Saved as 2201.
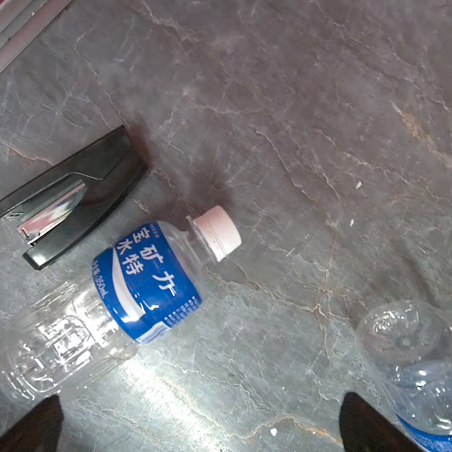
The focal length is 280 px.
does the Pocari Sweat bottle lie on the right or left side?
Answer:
left
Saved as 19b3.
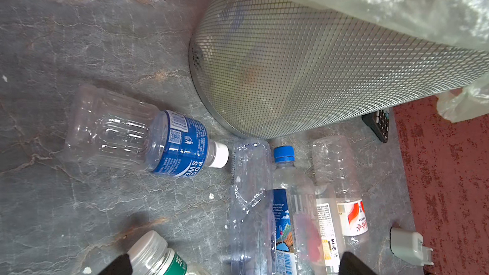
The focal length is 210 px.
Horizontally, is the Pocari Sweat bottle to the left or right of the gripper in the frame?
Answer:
left
